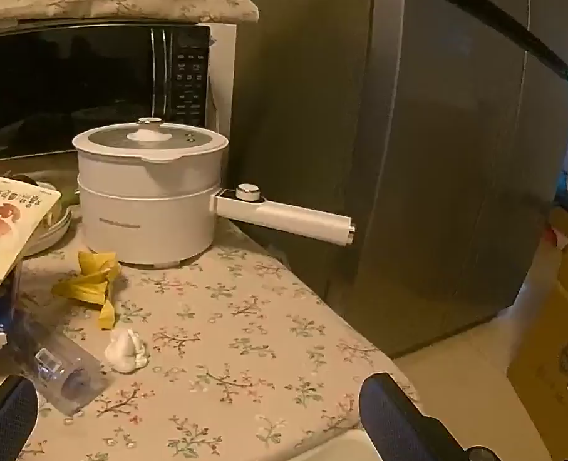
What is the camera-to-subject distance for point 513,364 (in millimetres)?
881

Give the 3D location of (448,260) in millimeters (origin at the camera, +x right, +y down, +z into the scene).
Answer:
(365, 57, 793)

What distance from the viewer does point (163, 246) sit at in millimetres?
526

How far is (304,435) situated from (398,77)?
482 mm

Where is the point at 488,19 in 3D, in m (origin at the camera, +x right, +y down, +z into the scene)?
(0.406, -0.396, 0.576)

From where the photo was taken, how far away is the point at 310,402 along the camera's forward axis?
36.1 centimetres

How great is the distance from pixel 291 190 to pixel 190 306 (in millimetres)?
413

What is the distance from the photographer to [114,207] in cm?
48.4

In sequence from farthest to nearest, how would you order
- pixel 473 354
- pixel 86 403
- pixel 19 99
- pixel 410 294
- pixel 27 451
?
pixel 473 354 > pixel 410 294 > pixel 19 99 > pixel 86 403 > pixel 27 451

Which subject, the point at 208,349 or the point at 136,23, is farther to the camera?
the point at 136,23

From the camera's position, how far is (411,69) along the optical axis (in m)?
0.530

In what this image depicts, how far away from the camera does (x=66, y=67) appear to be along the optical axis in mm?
559

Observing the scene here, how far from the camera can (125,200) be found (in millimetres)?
478

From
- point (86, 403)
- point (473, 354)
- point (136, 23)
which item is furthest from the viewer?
point (473, 354)

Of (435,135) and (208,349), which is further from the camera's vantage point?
(435,135)

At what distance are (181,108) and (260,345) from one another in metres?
0.486

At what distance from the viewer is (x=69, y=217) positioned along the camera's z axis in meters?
0.565

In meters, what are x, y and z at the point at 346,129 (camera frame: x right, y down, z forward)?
(0.111, -0.172, 0.641)

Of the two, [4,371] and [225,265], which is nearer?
[4,371]

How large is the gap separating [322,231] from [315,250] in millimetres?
218

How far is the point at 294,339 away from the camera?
450 millimetres

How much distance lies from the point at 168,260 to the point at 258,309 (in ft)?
0.504

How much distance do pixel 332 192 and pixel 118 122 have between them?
0.412 m
